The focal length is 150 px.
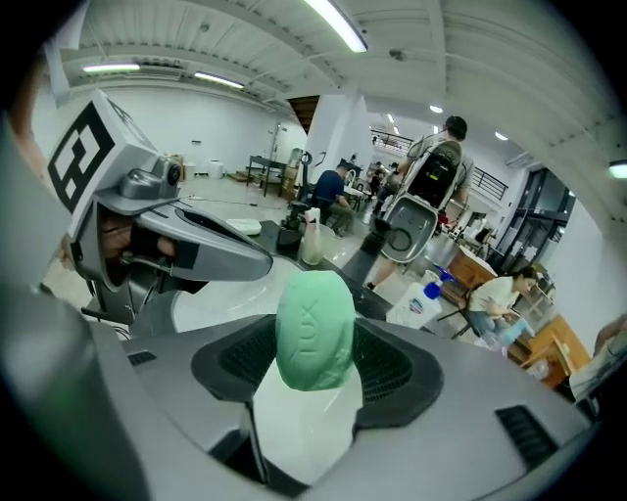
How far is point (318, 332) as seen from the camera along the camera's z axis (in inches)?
3.15

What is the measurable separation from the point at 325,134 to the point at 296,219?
3585mm

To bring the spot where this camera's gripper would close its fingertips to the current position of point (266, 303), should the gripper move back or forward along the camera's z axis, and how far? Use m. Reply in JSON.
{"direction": "forward", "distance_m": 0.205}

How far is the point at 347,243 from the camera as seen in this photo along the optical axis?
7.958 ft

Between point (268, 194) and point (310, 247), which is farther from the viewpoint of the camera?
point (268, 194)

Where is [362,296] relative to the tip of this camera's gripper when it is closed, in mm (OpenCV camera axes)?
(127, 78, 248)

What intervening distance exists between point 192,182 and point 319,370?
4.67 m

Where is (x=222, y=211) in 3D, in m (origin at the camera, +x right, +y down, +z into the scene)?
(-1.490, -0.537, 2.131)

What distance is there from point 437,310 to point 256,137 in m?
6.09

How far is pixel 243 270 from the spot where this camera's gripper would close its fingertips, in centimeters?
6.0

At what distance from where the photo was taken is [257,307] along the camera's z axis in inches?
11.54

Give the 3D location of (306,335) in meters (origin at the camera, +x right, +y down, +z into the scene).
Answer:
(-0.006, 0.053, 0.080)

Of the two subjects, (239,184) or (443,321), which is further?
(239,184)

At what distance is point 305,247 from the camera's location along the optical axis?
0.40 metres

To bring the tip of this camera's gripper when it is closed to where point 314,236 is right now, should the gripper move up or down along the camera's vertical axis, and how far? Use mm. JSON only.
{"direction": "up", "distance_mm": 75}

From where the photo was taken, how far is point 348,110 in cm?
211.0

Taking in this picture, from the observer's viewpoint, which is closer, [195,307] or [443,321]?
[195,307]

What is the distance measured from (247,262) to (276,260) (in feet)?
1.01

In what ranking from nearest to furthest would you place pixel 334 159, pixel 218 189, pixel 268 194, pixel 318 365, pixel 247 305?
1. pixel 318 365
2. pixel 247 305
3. pixel 334 159
4. pixel 218 189
5. pixel 268 194

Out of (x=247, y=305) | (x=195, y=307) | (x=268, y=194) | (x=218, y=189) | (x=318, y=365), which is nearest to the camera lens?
(x=318, y=365)

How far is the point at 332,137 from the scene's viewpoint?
95.65 inches

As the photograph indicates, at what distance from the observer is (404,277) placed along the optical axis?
201.3 cm

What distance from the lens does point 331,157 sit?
2533 mm

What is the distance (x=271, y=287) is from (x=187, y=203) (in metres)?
2.82

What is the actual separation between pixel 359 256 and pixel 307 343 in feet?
0.82

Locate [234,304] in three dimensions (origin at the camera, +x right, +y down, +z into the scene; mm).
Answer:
(-166, 122, 270)

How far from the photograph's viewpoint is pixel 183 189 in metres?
2.52
